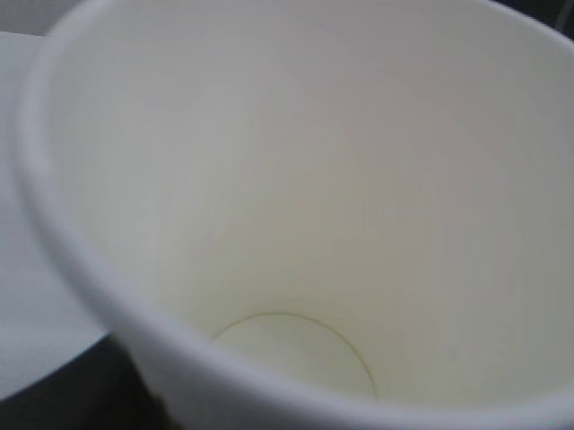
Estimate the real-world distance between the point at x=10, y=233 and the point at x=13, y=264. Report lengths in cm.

About 2.6 cm.

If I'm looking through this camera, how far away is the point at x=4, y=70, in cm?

The camera is 40.5 cm from the point at x=4, y=70.

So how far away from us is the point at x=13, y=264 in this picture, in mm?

The depth is 239 mm.

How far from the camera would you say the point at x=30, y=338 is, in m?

I'd estimate 0.208 m.

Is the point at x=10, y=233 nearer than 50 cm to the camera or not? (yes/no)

Yes.

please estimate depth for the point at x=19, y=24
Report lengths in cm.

The point at x=19, y=24 sits about 46.8 cm away.

